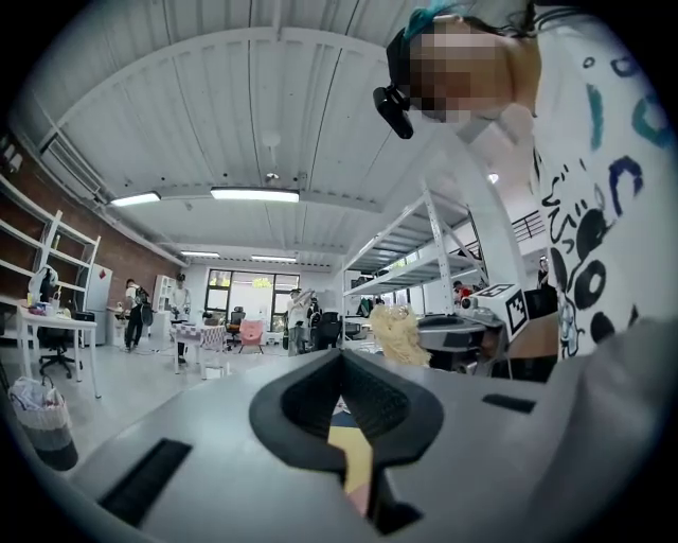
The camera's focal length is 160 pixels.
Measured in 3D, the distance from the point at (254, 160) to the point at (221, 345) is 3.10 m.
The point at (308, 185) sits 2.24 m from the camera.
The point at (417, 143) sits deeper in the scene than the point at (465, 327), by 1.33 m.
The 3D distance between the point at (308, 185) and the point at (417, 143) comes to 1.59 m.
